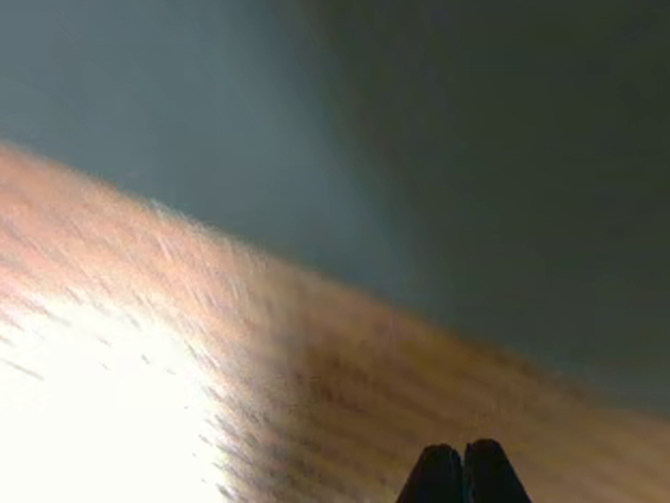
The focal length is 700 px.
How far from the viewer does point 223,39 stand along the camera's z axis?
0.128m

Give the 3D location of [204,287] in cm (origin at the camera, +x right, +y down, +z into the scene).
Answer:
(-2.2, 0.6, 12.6)

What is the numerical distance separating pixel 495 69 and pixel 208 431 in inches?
3.29

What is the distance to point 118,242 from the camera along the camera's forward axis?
0.126m

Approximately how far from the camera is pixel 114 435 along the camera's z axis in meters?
0.125

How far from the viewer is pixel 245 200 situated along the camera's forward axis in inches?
5.00

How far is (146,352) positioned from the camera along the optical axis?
0.126m

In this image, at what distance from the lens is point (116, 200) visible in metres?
0.126

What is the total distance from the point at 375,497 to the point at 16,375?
0.064 metres

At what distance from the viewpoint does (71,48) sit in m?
0.127

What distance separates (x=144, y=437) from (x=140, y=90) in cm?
6.0

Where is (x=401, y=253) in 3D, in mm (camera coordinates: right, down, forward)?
(13, 0, 127)

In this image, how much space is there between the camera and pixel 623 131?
5.08 inches

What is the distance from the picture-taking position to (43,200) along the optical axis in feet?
0.413

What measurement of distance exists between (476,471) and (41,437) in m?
0.078

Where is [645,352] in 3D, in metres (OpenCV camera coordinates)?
(0.061, 0.020, 0.128)

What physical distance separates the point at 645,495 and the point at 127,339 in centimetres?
10.0

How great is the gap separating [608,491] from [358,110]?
0.284 ft
